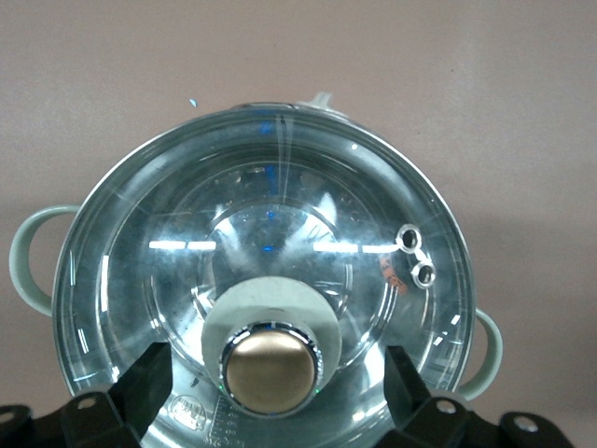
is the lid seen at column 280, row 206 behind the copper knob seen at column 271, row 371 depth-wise Yep.
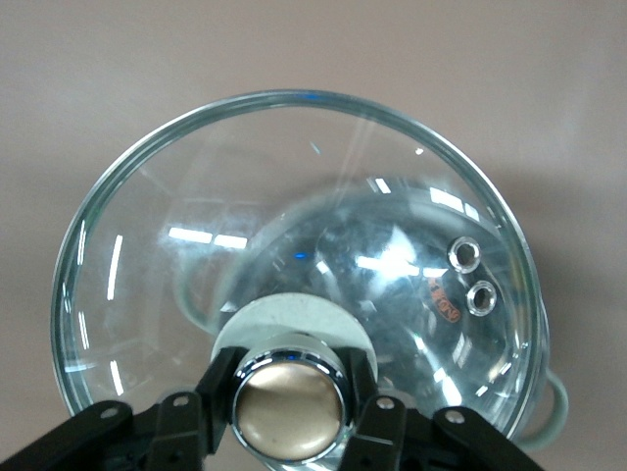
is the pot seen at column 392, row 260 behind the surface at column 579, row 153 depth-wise Nope.
